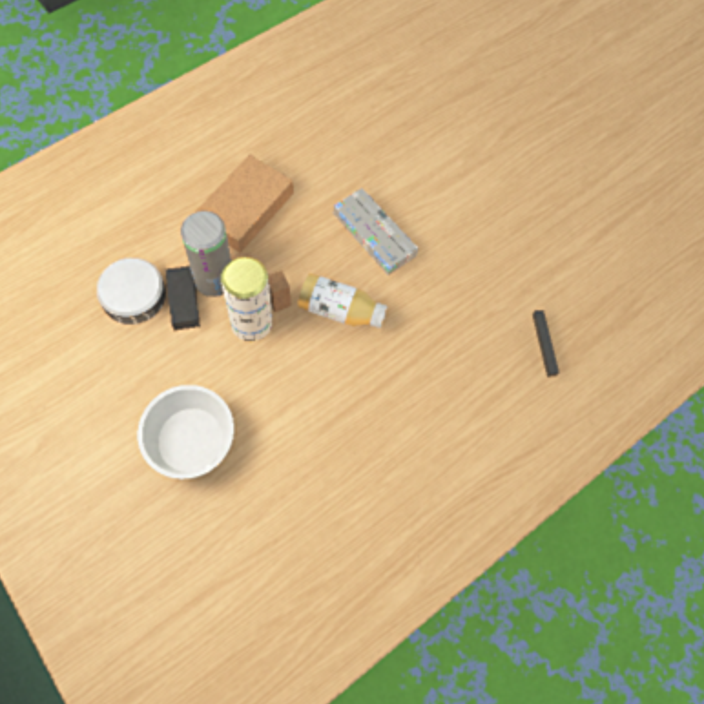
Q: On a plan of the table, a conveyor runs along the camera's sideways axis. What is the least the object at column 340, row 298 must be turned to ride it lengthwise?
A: 19 degrees
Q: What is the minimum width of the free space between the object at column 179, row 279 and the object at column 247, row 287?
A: 4 centimeters
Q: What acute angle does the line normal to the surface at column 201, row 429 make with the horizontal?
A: 90 degrees
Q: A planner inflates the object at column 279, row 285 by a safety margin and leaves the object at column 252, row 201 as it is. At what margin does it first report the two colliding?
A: 8 centimeters
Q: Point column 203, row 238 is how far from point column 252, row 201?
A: 16 centimeters
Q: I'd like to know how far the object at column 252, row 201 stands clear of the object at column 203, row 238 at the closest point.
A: 3 centimeters
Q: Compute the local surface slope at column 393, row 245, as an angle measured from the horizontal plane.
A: 0 degrees
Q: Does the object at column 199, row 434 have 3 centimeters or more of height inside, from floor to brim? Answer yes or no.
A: Yes
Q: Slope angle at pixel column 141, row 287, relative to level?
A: 0 degrees
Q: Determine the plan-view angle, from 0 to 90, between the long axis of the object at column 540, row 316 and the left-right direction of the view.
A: 84 degrees
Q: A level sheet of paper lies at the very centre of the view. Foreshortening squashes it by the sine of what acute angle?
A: 68 degrees
